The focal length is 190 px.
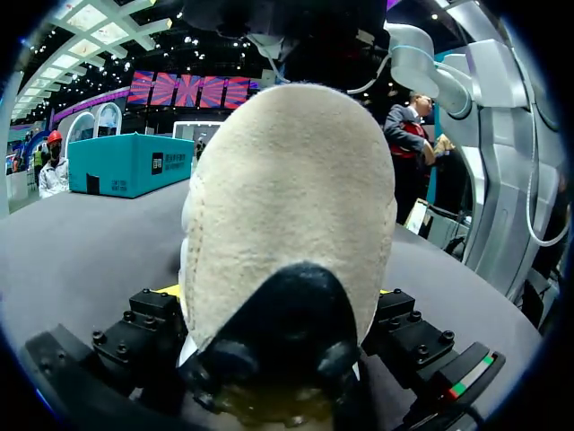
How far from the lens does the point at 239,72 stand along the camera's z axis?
13.470ft

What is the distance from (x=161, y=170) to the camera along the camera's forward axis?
1.398 ft

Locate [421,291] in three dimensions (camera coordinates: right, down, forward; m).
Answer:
(0.150, 0.082, 0.150)

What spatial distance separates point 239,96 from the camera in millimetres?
4378

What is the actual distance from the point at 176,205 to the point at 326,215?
350 mm

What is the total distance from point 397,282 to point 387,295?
0.128 m

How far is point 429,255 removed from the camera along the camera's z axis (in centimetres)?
24.1

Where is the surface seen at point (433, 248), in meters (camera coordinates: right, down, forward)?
(0.292, 0.063, 0.272)

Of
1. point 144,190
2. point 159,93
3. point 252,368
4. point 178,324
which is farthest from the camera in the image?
point 159,93

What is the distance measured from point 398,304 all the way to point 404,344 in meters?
0.023

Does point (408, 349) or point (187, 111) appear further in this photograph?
point (187, 111)

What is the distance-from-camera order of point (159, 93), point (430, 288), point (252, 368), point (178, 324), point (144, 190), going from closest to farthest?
point (252, 368) → point (178, 324) → point (430, 288) → point (144, 190) → point (159, 93)

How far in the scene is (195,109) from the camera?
13.499 feet

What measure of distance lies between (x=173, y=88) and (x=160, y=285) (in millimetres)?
5700

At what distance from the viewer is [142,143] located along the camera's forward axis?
31.0 centimetres

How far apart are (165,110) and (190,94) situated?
2.640ft

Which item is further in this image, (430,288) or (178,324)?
(430,288)

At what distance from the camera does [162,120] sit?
3.901 m

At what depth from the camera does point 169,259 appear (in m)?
0.161

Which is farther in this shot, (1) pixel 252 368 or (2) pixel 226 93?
(2) pixel 226 93

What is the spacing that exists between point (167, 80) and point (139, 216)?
18.648 ft

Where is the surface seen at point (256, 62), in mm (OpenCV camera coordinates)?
(-710, -4375, 4114)

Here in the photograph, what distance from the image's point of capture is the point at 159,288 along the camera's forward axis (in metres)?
0.119
